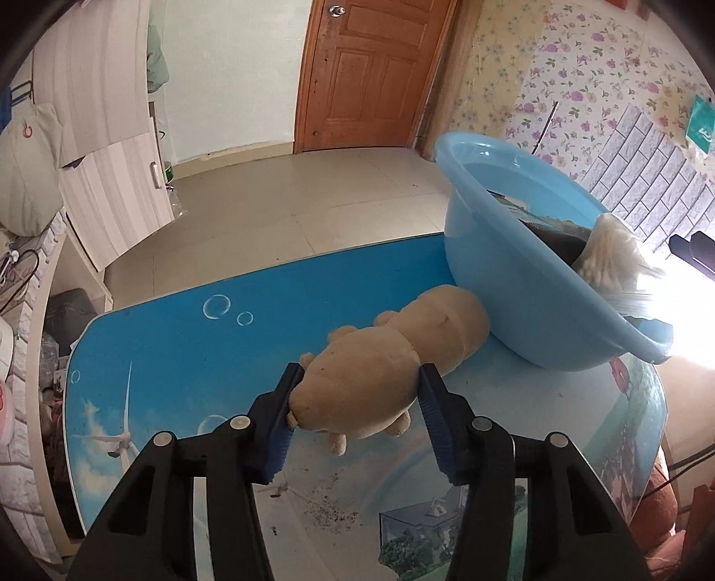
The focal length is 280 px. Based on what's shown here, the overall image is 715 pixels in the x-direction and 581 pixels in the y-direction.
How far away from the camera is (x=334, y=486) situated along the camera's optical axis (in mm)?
112

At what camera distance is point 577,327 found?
0.361 feet

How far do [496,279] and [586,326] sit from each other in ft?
0.199

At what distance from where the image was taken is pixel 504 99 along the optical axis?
3.569ft

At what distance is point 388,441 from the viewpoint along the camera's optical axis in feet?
0.428

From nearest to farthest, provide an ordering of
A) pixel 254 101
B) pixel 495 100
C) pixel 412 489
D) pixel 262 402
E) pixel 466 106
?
pixel 262 402 < pixel 412 489 < pixel 254 101 < pixel 495 100 < pixel 466 106

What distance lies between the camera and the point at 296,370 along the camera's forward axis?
0.349ft

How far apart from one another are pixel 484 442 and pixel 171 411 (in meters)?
0.150

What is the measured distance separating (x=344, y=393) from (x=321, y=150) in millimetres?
1686

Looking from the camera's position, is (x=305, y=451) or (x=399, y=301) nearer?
(x=305, y=451)

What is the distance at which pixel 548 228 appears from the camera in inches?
4.78

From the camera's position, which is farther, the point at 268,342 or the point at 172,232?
the point at 172,232

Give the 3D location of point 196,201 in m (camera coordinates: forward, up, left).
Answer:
(1.030, 0.442, 0.736)

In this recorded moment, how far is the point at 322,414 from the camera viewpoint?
0.092m

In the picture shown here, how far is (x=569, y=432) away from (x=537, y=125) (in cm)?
155.2

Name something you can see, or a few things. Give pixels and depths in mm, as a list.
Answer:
- picture-printed table (179, 349): 139 mm
- round blue plastic basin (514, 286): 134 mm
- tan plush toy animal (393, 358): 108 mm

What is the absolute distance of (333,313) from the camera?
0.573ft

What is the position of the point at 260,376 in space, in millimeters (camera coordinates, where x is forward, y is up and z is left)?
(141, -43, 54)
